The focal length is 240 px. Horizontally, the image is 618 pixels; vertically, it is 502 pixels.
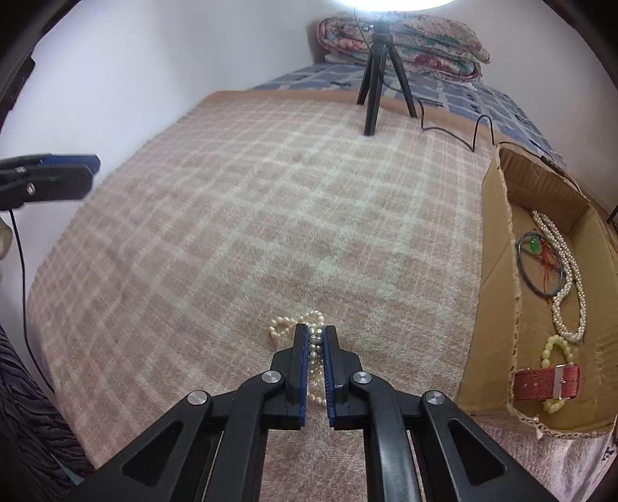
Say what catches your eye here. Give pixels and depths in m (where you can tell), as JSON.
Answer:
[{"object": "cream pearl necklace", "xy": [287, 326]}, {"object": "cardboard box", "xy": [498, 270], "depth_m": 0.123}, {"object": "pale bead bracelet", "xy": [556, 347]}, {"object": "red strap", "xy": [546, 382]}, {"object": "checked blanket", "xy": [270, 216], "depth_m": 0.219}, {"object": "dark bangle", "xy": [541, 266]}]

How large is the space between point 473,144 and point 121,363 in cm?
53.2

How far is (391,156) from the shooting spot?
0.260 metres

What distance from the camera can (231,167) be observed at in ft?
0.904

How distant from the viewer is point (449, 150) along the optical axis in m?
0.272

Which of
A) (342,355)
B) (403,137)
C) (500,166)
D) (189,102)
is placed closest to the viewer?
(342,355)

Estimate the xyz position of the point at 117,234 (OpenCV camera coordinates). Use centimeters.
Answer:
(-26.1, -4.5, 24.0)

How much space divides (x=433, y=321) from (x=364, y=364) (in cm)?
5.8

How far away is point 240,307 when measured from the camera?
0.560ft

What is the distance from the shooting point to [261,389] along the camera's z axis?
0.070 metres

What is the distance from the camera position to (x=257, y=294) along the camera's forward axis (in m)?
0.176

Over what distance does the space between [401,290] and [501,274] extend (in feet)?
0.249

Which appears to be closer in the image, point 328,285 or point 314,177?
point 328,285

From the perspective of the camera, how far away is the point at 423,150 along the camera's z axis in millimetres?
268

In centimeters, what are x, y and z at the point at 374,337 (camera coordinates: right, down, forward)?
(4.3, 4.6, 15.0)

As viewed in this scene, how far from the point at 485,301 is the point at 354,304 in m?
0.098

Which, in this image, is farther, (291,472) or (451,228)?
(451,228)

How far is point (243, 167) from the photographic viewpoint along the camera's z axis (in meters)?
0.273
